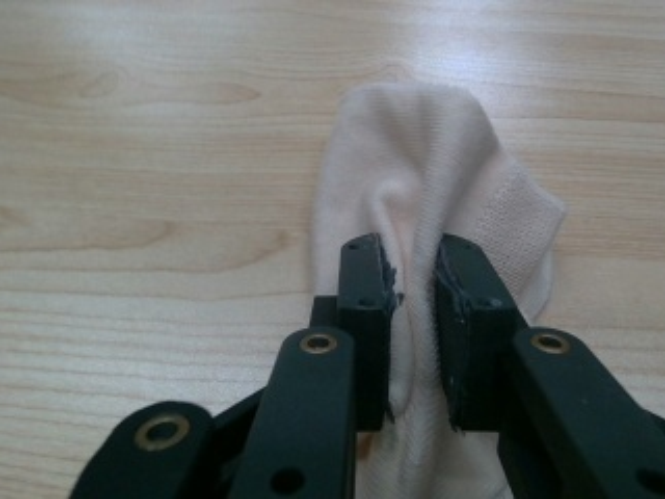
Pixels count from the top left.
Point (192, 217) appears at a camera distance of 0.14 m.
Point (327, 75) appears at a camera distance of 0.16 m.
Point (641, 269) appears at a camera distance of 0.11 m.
